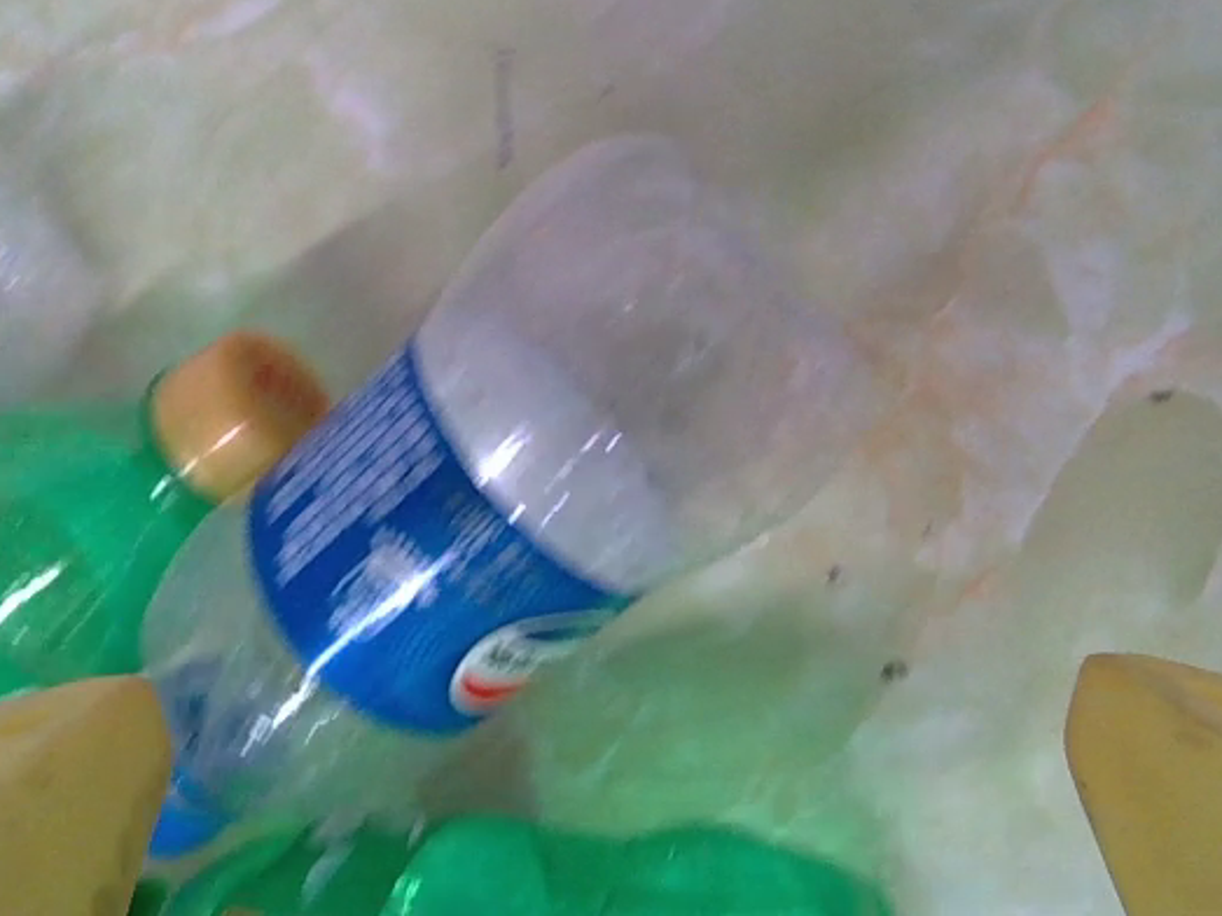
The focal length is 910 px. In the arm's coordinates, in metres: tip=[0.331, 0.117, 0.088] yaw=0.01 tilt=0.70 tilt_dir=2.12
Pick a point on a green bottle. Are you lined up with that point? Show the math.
Green bottle: pixel (505, 868)
Spot straight below the gripper: (784, 617)
Offset right in the picture ≈ -0.035 m
Offset up in the picture ≈ -0.033 m
Picture right, in the arm's axes = (cos(yaw), sin(yaw)) = (cos(0.01), sin(0.01)) = (1.000, 0.010)
Picture up, in the arm's axes = (-sin(yaw), cos(yaw)) = (-0.010, 1.000)
Move = offset right × picture right + offset up × picture up = -0.035 × (1.000, 0.010) + (-0.033) × (-0.010, 1.000) = (-0.035, -0.033) m
New position = tip + move = (0.331, 0.117) + (-0.035, -0.033) = (0.296, 0.084) m
Distance to move = √((-0.035)² + (-0.033)²) = 0.048 m
Lined up (within 0.02 m)? 0.048 ≥ 0.02, so no
